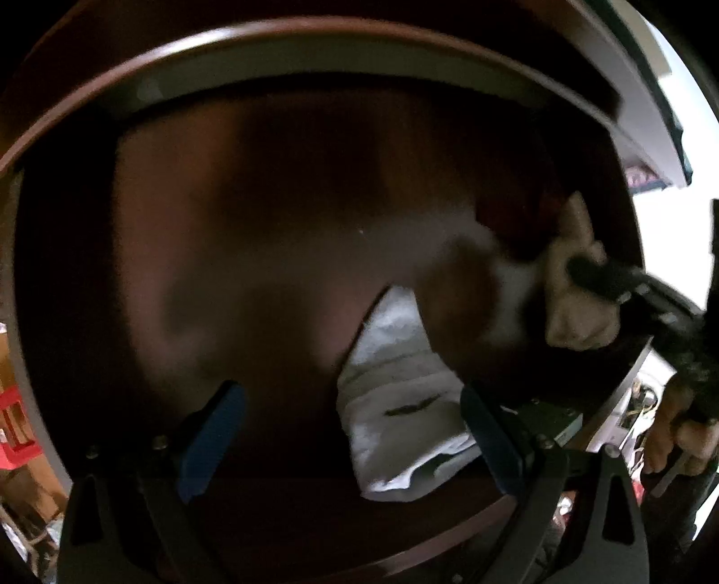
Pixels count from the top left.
The spot at pixel <497, 326>: how much farther than the spot at pixel <346, 126>? Reply in plain English. Close to 2.7 centimeters.
Range to the spot at pixel <271, 363>? Reply in plain English. That's 13.8 centimeters.
Please compute the straight-line distance between the spot at pixel <497, 326> and the dark brown wooden drawer seen at <279, 234>. Reply in plain English. Roughly 15.4 centimeters in a straight line.
The dark brown wooden drawer seen at <279, 234> or the spot at pixel <498, 208>: which one is nearer the camera? Reply in plain English. It's the dark brown wooden drawer seen at <279, 234>.
Say the depth of the spot at pixel <204, 345>. Reply in plain English. The spot at pixel <204, 345> sits about 13.0 centimeters away.
How much distance separates the camera from the spot at pixel <408, 179>? Reply in plain English. 15.8 centimeters from the camera.
Find out if the spot at pixel <146, 333> is farther than 25 centimeters from the camera
Write 1 for yes and 0 for no. 0
